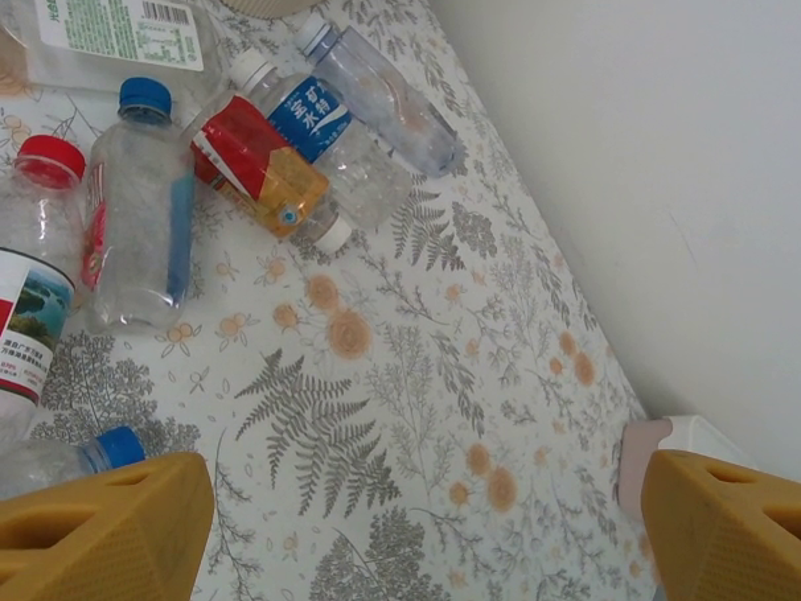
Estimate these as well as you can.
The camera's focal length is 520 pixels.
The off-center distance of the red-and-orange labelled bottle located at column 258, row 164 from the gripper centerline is 114 mm to the left.
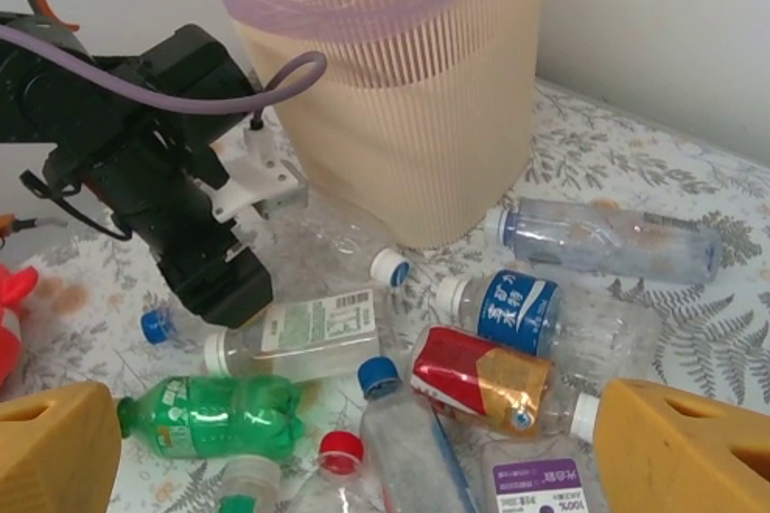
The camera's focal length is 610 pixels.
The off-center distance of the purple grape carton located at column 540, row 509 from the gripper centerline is 113 mm to the right.
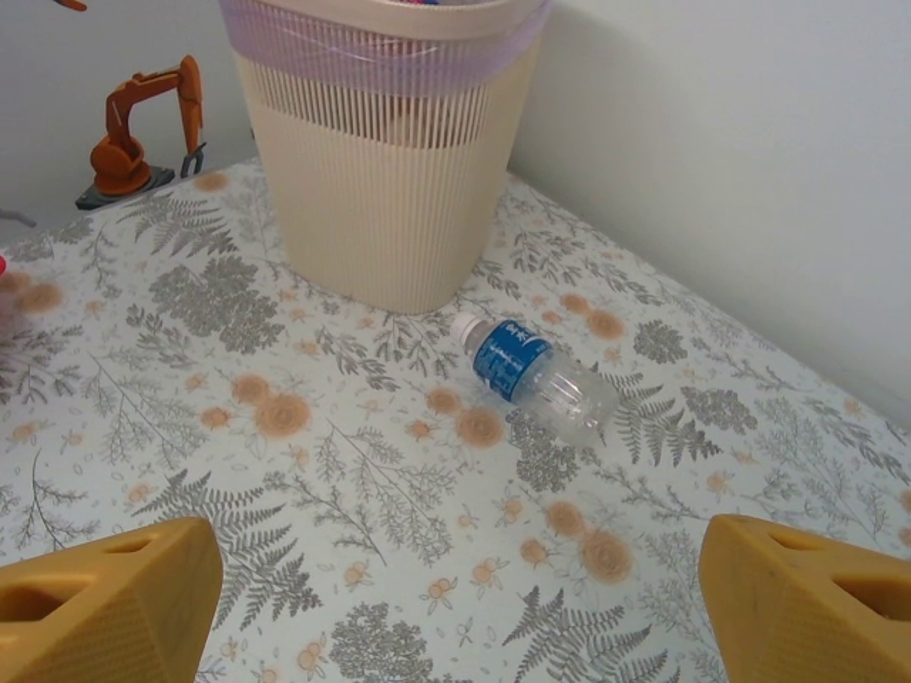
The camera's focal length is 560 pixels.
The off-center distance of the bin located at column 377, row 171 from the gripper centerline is 64 mm to the left.
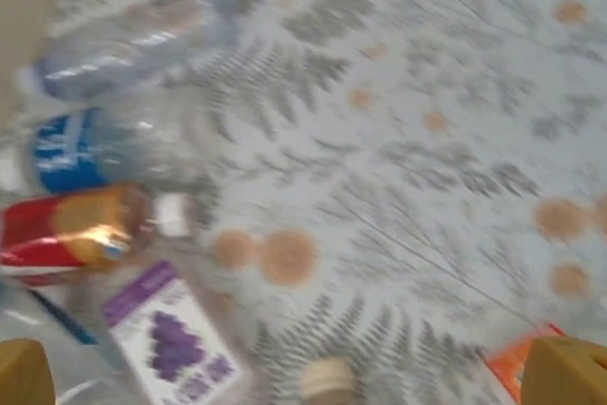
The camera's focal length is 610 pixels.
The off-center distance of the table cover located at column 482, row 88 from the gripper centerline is 142 mm to the right.
